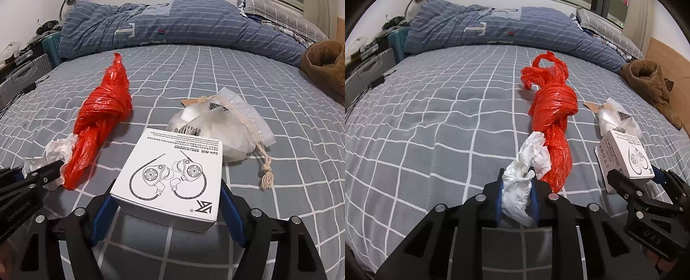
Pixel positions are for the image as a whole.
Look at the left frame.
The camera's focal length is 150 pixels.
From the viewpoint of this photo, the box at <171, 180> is 9.8 cm away.
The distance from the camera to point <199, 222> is 8.1 cm.
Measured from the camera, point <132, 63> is 44.9 cm away.
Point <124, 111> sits 17.3 cm from the camera.
